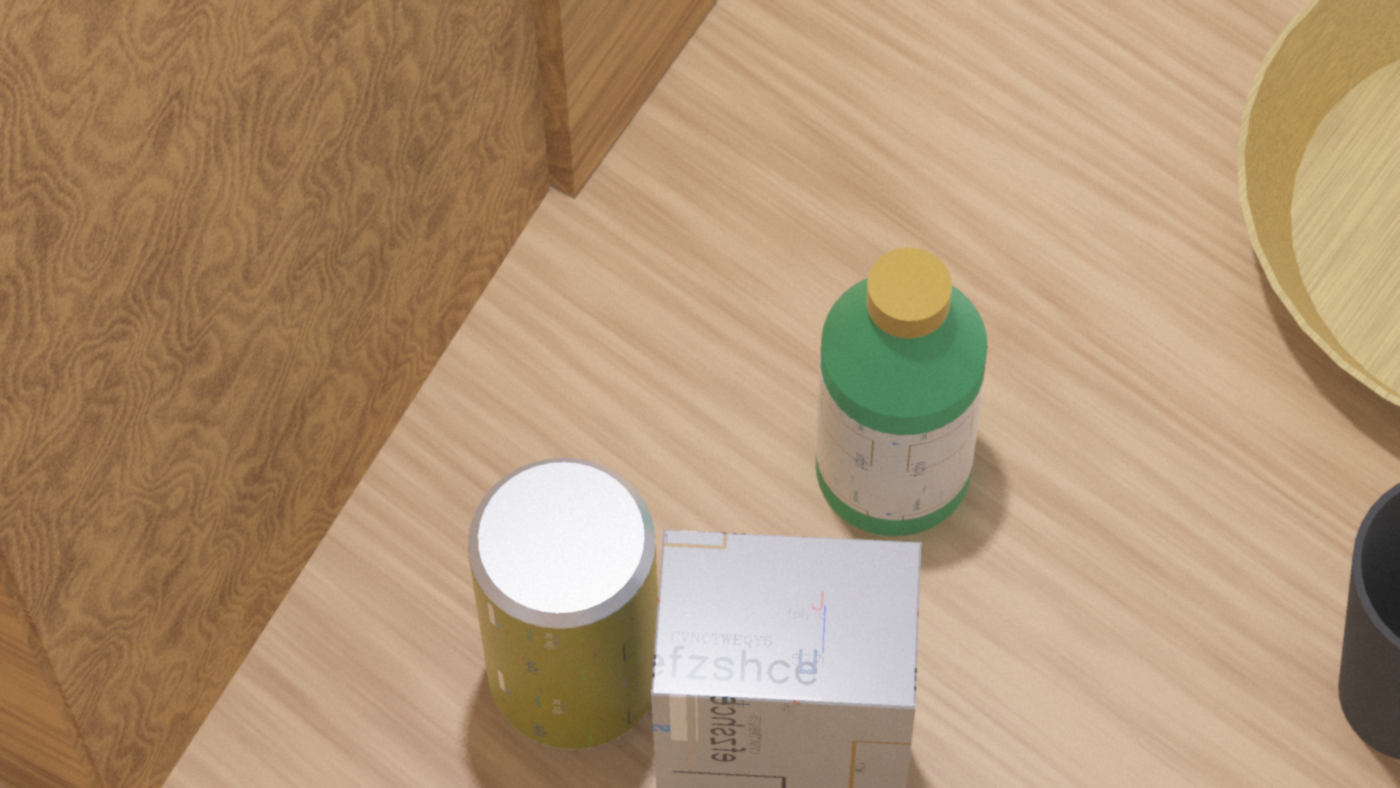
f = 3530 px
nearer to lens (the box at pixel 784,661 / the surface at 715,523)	box at pixel 784,661
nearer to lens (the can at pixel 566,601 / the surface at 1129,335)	can at pixel 566,601
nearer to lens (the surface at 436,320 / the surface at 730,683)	surface at 730,683
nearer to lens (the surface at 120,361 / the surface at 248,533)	surface at 120,361
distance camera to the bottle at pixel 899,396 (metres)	1.3
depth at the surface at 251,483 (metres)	1.3
